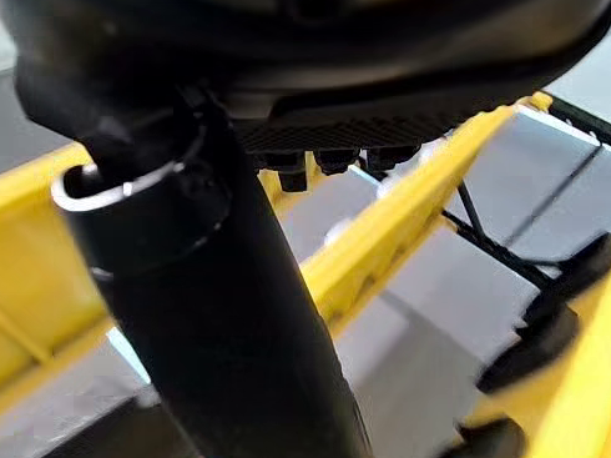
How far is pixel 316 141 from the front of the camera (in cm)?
7.5

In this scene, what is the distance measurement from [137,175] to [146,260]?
0.044 feet

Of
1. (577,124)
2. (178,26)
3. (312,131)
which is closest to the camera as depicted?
(178,26)

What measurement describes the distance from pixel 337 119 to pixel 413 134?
0.018 m

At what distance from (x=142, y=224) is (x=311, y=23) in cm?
3.6

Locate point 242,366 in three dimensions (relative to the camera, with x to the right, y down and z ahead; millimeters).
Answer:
(-12, 25, 67)

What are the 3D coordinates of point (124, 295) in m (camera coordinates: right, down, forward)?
(-0.030, 0.011, 0.061)

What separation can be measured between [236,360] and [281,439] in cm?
2.3

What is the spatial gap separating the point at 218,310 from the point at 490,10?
5.7cm

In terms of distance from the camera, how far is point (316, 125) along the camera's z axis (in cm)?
6.8

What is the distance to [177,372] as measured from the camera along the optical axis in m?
0.067

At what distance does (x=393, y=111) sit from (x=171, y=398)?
0.066 m

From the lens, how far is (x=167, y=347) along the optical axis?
0.065 meters

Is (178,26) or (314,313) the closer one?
(178,26)

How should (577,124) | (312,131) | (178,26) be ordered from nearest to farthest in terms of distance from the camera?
(178,26)
(312,131)
(577,124)

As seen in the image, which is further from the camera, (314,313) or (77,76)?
(314,313)

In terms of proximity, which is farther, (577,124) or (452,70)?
(577,124)

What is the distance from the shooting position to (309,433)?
0.253ft

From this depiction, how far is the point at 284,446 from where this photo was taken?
0.251 feet

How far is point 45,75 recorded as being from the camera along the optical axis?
0.053 m

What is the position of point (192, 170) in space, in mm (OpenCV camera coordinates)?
(-17, -9, 56)

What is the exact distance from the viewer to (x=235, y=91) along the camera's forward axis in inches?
2.24

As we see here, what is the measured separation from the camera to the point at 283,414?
73mm
